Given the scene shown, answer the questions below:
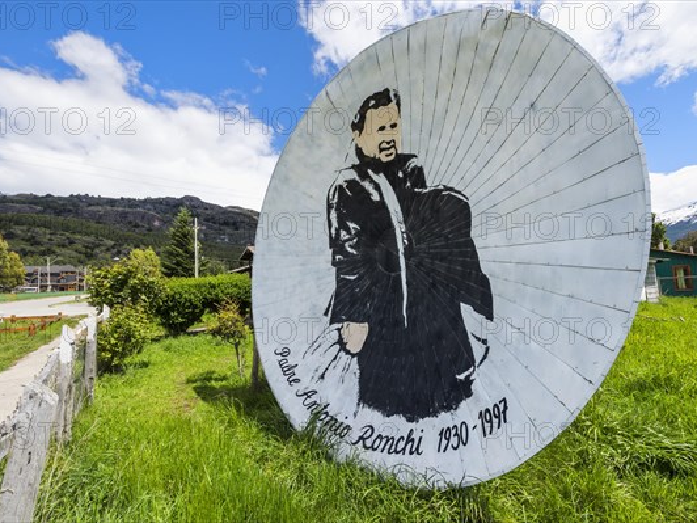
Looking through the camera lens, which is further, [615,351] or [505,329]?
[505,329]

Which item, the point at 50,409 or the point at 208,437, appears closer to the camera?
the point at 50,409

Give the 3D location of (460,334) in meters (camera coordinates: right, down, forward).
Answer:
(0.81, 0.53, 3.00)

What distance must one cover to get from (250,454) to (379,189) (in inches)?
96.3

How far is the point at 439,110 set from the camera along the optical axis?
3135 millimetres

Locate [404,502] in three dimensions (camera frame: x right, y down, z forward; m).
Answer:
(0.37, 1.61, 2.79)

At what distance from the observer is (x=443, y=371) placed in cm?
303

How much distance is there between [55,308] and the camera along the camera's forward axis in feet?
93.0

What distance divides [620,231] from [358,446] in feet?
7.60

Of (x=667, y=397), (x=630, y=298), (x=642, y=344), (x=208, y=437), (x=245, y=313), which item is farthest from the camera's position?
(x=245, y=313)

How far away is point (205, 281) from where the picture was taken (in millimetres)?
14118

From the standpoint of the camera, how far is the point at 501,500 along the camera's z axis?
288 cm

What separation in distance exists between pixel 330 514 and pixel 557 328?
6.02 ft

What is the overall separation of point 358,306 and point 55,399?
2.13 m

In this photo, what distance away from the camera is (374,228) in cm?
341

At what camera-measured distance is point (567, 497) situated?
290 cm

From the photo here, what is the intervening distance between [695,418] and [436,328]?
2783 mm

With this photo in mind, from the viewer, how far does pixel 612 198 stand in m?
2.45

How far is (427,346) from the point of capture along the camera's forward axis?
3.14 meters

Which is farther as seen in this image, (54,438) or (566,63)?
(54,438)

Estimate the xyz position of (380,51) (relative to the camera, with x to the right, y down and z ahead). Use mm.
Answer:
(253, -1650, 3280)

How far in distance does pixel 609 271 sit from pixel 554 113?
1.06 m

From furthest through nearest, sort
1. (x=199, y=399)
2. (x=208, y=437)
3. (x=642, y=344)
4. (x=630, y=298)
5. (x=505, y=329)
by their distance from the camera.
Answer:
(x=642, y=344) → (x=199, y=399) → (x=208, y=437) → (x=505, y=329) → (x=630, y=298)
